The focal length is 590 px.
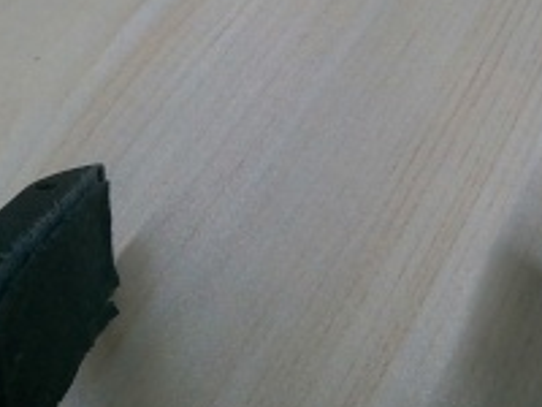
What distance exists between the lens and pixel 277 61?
0.12 metres

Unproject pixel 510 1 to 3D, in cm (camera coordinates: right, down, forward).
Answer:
(5.5, -4.6, 13.0)

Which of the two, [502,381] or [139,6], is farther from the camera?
[139,6]

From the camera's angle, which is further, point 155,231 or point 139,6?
point 139,6

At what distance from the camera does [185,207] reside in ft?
0.36

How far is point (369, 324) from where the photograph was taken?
102mm

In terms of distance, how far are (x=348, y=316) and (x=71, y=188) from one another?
5.0cm

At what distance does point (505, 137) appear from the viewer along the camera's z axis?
0.379 ft

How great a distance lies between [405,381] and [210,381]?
0.03 m

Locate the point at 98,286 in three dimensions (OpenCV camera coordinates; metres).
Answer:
(-0.026, 0.012, 0.090)

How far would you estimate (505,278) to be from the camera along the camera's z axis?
10.4 centimetres

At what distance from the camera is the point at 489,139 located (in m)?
0.12

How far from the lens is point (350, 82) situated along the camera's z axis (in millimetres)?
122

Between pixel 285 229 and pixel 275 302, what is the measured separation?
0.01 meters

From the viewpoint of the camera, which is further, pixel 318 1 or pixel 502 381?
pixel 318 1

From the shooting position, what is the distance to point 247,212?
0.363 feet

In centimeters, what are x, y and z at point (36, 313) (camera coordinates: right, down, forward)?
(-2.8, 1.3, 7.1)

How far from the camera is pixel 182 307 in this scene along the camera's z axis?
0.340ft

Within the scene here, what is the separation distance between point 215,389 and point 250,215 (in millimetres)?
31
